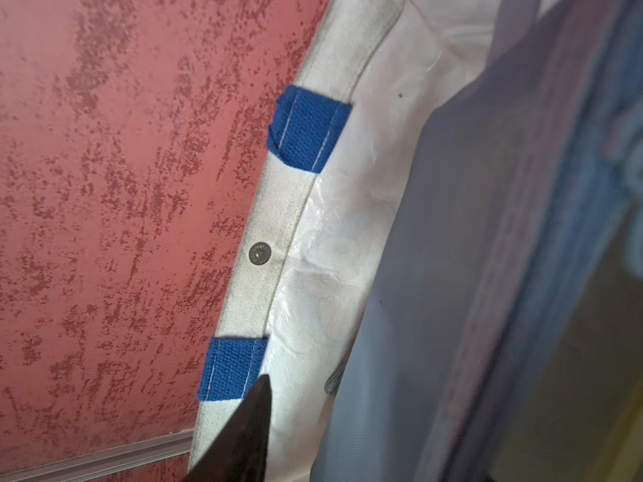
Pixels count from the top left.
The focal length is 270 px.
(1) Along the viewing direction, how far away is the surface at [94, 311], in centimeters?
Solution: It's 28.4 cm away.
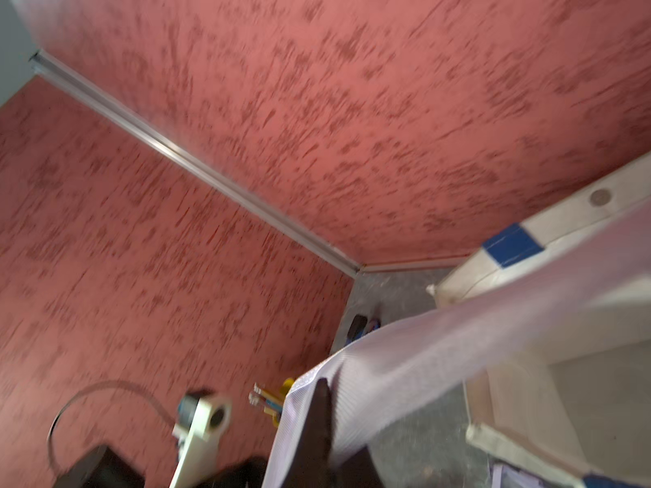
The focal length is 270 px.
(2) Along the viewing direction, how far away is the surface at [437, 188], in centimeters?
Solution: It's 44.9 cm away.
